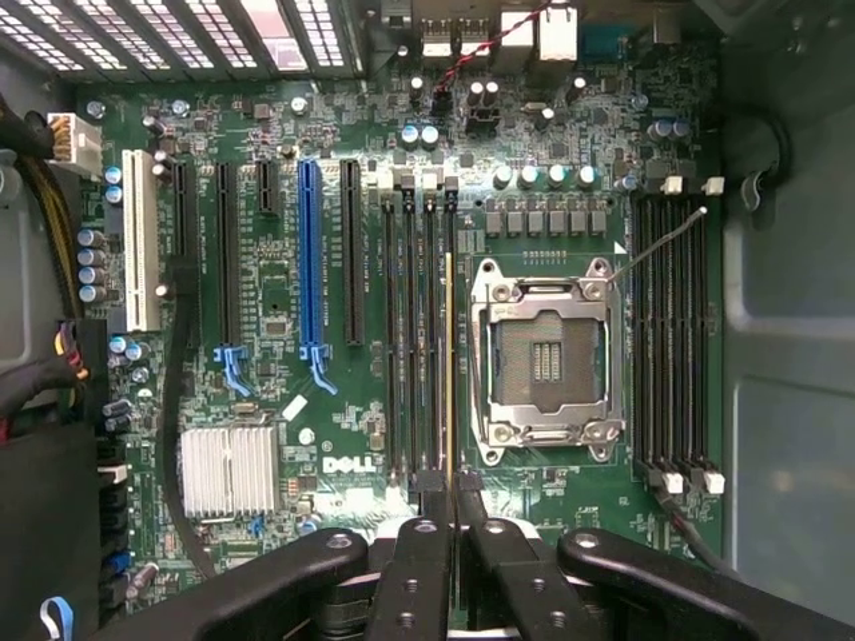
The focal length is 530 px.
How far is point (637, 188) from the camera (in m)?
0.258
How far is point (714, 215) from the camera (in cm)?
26.4
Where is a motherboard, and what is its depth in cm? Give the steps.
Position in the image: (425, 299)
Edges: (111, 346), (721, 294)
Span in pixels = √((721 - 111)² + (346 - 294)²) = 612 px
Real span ≈ 30.4 cm
Depth = focal length × real span / span in pixels = 530 × 30.4 / 612 = 26.3 cm
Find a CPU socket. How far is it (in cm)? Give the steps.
Position in the image: (544, 339)
Edges: (543, 278), (548, 444)
Span in pixels = √((548 - 543)² + (444 - 278)²) = 166 px
Real span ≈ 8.3 cm
Depth = focal length × real span / span in pixels = 530 × 8.3 / 166 = 26.5 cm
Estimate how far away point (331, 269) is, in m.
0.262
